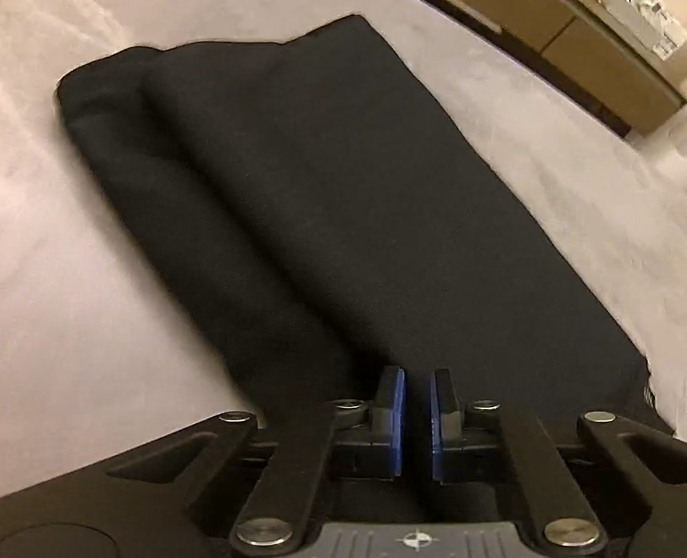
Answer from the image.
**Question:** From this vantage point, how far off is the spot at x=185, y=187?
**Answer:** From the look of it, the spot at x=185, y=187 is 7.7 inches from the camera.

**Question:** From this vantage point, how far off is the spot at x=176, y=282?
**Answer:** From the look of it, the spot at x=176, y=282 is 7.3 inches from the camera.

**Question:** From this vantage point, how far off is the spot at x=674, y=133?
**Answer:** From the look of it, the spot at x=674, y=133 is 65.6 inches from the camera.

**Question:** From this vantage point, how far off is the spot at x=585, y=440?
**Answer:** From the look of it, the spot at x=585, y=440 is 3.2 inches from the camera.

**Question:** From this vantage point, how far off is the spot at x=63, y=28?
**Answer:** From the look of it, the spot at x=63, y=28 is 8.4 inches from the camera.

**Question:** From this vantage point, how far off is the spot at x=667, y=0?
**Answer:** From the look of it, the spot at x=667, y=0 is 60.0 inches from the camera.

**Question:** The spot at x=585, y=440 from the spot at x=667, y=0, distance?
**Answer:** Taking depth into account, the spot at x=585, y=440 and the spot at x=667, y=0 are 86.1 inches apart.

